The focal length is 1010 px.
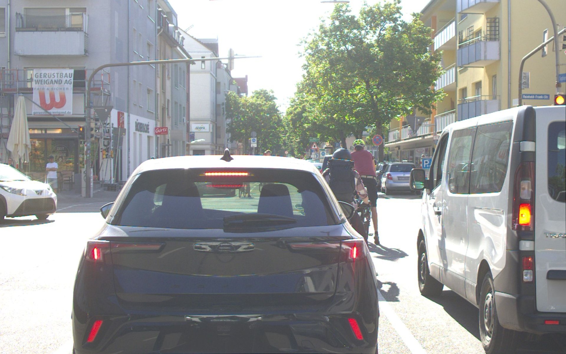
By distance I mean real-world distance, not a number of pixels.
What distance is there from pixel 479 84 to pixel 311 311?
5184cm

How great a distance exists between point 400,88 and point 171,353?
168 ft

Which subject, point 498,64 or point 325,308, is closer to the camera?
point 325,308

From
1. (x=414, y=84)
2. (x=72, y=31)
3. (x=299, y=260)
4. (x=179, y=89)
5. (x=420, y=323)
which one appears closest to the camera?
(x=299, y=260)

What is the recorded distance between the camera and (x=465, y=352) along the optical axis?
8.28 m

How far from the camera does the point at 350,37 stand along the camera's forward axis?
56022mm

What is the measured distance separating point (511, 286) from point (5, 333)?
4.45 m

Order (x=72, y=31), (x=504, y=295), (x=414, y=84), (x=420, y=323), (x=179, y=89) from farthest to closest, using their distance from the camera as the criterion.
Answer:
(x=179, y=89) → (x=414, y=84) → (x=72, y=31) → (x=420, y=323) → (x=504, y=295)

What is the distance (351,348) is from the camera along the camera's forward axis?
5.51m

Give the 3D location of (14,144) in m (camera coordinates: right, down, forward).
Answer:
(-12.64, -1.37, 47.93)

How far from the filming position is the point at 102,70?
4783 cm

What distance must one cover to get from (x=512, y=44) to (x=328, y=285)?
44.0 metres

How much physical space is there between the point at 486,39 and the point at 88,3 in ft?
71.6

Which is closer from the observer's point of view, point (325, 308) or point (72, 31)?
point (325, 308)

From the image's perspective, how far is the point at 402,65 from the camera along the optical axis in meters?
53.0

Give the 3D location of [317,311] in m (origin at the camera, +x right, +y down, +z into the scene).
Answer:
(0.20, 0.76, 5.55)

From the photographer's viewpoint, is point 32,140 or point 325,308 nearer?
point 325,308

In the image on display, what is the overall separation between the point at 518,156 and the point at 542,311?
1.12m

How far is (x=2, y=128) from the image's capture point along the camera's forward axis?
47871 mm

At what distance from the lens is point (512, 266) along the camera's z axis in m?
7.27

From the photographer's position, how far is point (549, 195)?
7136mm

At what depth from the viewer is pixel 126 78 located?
49.6 meters

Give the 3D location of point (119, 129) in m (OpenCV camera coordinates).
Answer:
(-7.65, -2.06, 47.77)
